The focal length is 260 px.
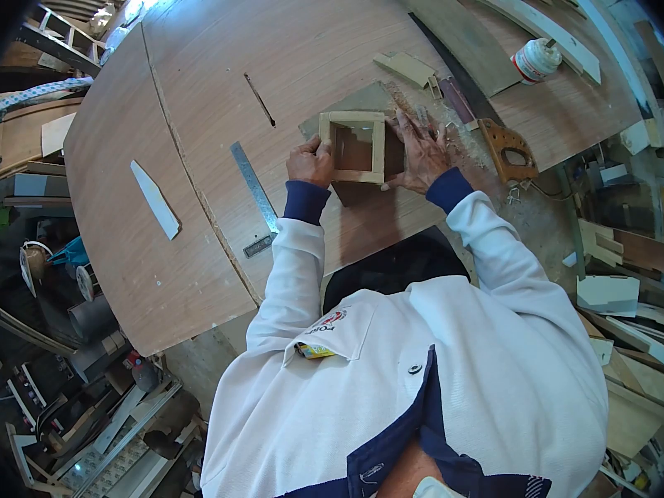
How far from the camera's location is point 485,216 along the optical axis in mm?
323

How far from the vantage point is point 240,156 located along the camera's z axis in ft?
1.739

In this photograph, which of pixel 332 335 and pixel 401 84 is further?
pixel 401 84

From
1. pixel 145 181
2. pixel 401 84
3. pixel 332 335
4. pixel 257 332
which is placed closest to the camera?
pixel 332 335

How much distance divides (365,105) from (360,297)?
0.344 m

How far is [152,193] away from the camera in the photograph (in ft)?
1.958

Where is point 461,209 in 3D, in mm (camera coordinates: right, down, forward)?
(188, -59, 336)

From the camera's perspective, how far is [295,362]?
278 mm

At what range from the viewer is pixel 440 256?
1.561ft

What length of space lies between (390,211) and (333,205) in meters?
0.117

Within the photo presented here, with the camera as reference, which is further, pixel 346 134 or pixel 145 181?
pixel 145 181

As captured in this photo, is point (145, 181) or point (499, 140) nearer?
point (499, 140)

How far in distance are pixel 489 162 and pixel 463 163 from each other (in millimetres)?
61

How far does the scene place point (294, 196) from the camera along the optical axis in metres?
0.354

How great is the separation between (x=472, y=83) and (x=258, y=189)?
0.520 metres

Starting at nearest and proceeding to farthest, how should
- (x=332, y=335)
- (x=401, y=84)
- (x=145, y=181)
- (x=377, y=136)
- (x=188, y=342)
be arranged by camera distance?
1. (x=332, y=335)
2. (x=377, y=136)
3. (x=401, y=84)
4. (x=145, y=181)
5. (x=188, y=342)

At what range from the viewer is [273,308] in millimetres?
344

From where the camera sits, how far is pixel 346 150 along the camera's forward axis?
1.470ft

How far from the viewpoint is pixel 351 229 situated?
52.6 cm

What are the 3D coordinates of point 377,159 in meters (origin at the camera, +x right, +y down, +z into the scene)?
(0.073, -0.145, 0.390)

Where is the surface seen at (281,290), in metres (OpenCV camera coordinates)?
(-0.070, 0.057, 0.344)

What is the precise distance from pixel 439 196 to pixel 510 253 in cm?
13.8

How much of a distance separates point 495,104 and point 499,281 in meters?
0.382
